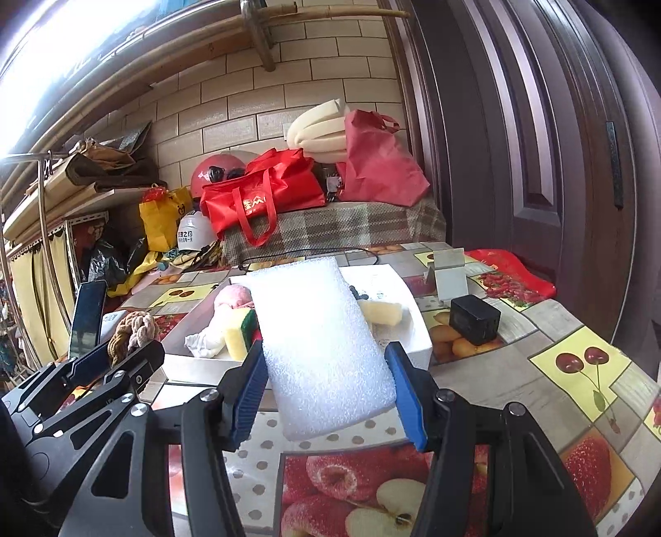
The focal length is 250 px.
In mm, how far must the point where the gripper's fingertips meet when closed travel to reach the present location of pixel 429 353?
127

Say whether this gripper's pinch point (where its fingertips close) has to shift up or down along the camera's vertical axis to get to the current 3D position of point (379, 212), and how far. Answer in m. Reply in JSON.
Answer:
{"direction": "up", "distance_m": 0.242}

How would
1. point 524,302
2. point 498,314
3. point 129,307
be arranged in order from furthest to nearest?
point 129,307 → point 524,302 → point 498,314

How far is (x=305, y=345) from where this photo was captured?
0.358ft

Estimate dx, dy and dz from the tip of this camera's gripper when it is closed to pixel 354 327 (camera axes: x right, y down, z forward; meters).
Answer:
(0.011, -0.015, -0.015)

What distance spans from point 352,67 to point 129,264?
1.311 meters

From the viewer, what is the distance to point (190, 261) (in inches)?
33.60

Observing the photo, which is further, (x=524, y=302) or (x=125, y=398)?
(x=524, y=302)

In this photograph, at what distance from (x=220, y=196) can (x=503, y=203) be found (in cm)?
93.5

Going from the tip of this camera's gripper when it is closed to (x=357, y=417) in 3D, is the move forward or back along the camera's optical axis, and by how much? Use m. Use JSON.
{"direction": "back", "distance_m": 0.038}

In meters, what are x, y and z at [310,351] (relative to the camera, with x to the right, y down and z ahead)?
(-0.008, 0.031, 0.107)

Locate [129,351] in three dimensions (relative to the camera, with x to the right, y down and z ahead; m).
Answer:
(-0.132, 0.047, 0.127)

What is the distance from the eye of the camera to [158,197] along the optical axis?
2.598 ft

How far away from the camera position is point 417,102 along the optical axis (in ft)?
2.419

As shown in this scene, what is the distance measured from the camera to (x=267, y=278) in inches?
5.21

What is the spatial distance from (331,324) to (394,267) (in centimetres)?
44.2

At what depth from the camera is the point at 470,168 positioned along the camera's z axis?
0.688 m

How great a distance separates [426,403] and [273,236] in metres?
0.770

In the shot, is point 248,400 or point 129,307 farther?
point 129,307

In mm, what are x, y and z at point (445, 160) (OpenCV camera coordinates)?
(390, -400, 716)

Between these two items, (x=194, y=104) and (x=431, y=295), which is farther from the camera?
(x=194, y=104)

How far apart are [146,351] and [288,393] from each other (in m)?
0.098

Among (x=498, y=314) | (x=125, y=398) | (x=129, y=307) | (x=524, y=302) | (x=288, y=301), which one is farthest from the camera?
(x=129, y=307)

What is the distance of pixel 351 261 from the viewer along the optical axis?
2.022 feet

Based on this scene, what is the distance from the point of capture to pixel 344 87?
913 millimetres

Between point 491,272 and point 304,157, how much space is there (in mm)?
635

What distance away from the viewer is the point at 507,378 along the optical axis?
0.642ft
